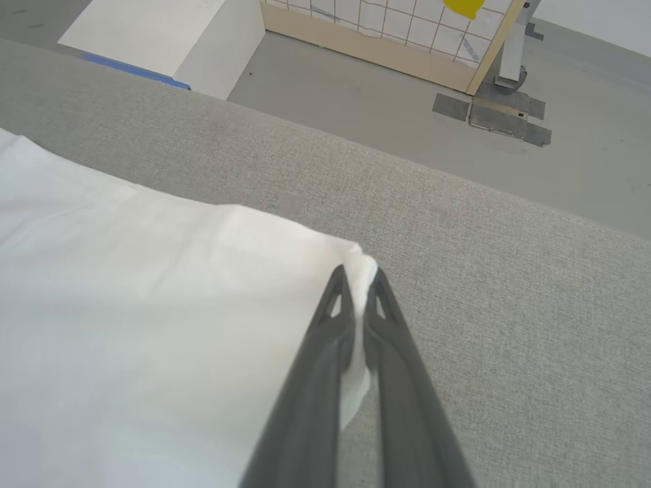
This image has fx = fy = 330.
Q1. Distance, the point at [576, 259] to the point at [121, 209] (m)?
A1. 0.296

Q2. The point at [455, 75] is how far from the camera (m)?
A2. 0.617

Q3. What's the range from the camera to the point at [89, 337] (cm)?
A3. 18.4

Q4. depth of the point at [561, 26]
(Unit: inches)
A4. 24.0

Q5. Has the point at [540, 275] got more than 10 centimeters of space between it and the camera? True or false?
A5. True

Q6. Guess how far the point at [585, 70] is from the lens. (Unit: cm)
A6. 65.4

